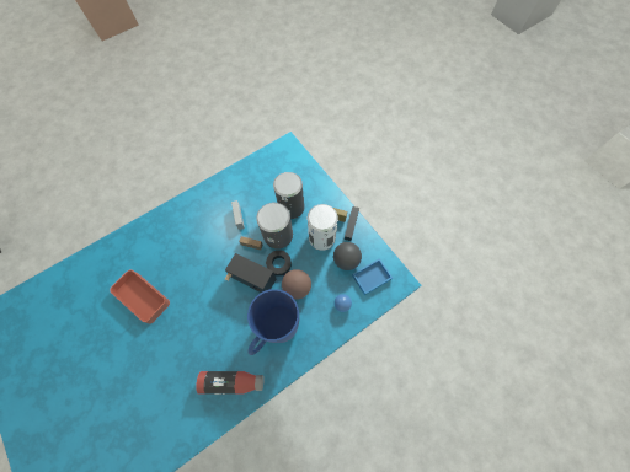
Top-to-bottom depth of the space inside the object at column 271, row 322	11.6cm
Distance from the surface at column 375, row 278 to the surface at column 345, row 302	10.7cm
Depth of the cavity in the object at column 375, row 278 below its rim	1.3cm
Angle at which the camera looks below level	67 deg
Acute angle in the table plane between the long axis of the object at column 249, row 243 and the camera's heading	72 deg
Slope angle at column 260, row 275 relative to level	1 deg
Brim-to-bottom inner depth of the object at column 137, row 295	2.4cm
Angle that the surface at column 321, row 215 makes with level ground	0 deg
